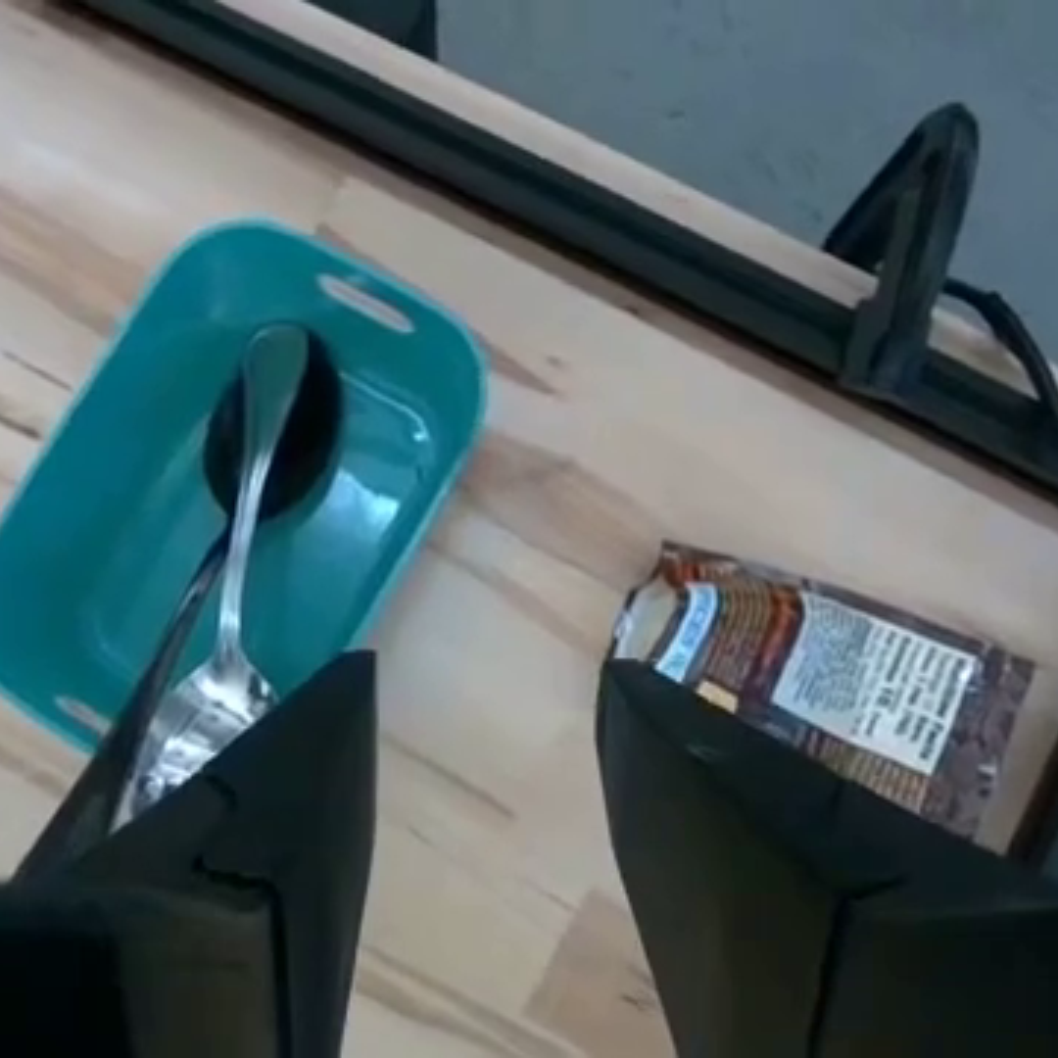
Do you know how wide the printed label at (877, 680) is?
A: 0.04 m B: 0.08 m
A

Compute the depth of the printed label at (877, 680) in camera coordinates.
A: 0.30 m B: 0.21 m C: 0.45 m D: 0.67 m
A

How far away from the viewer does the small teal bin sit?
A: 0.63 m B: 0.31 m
B

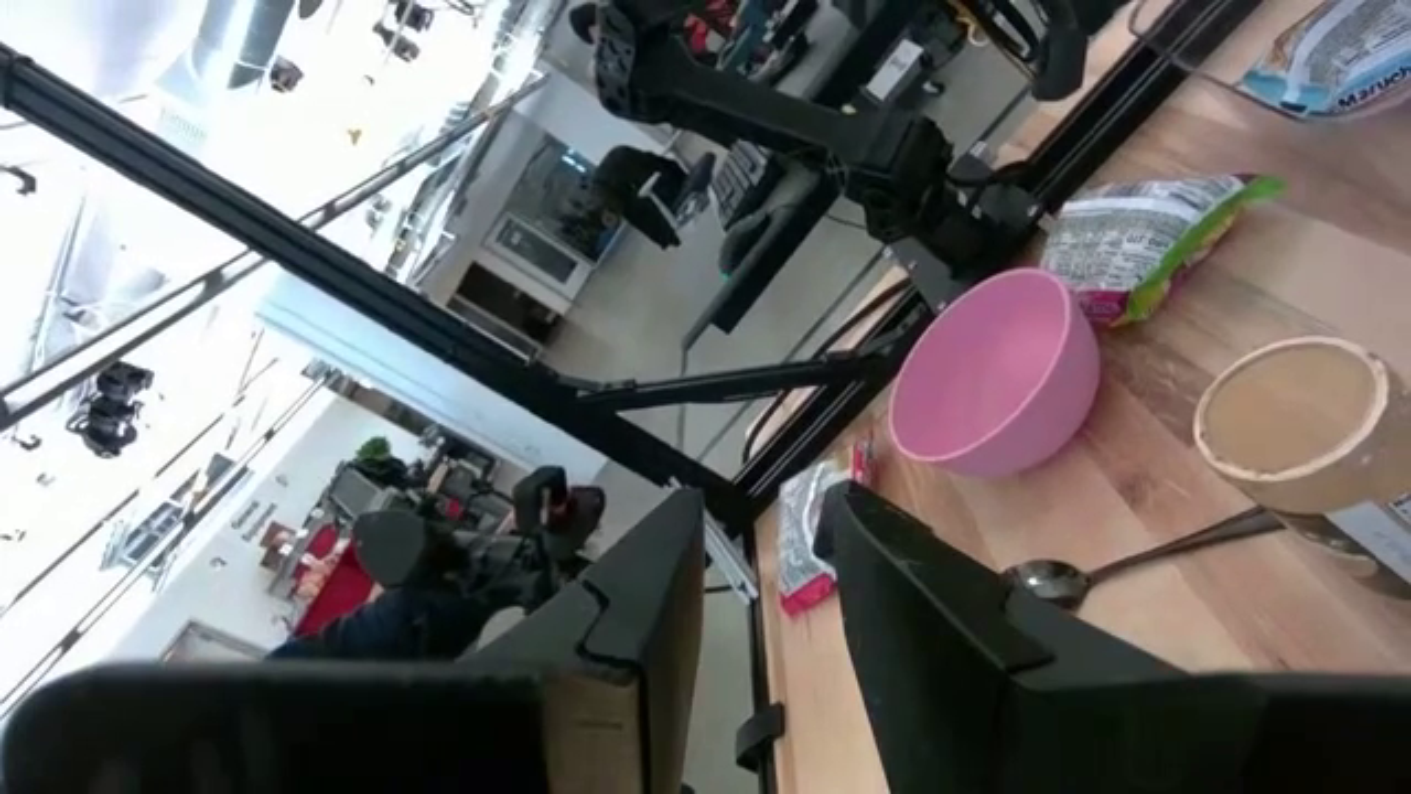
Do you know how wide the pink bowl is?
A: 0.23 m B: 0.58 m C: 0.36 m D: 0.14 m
D

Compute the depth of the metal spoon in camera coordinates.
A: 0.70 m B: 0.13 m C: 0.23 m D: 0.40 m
D

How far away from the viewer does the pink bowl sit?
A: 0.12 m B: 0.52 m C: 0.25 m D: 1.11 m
B

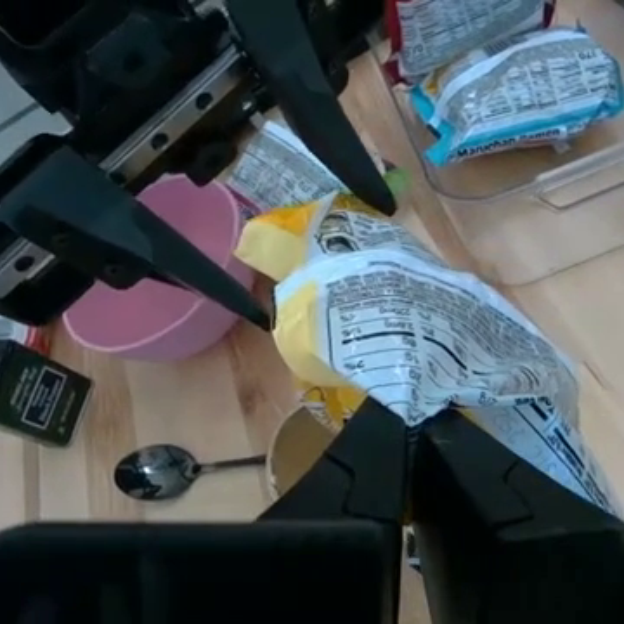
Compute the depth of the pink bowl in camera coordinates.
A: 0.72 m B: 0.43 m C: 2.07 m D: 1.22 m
B

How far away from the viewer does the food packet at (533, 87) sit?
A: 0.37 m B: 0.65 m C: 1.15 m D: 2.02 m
A

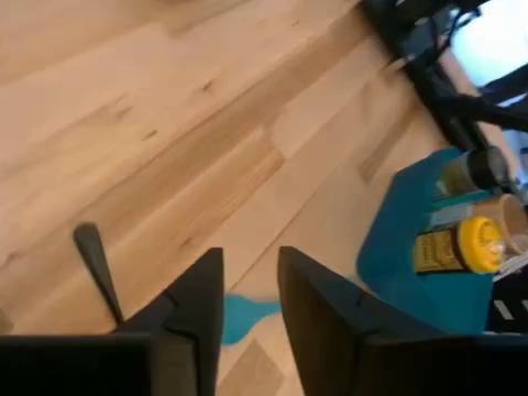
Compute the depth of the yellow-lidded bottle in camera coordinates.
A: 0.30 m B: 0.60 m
A

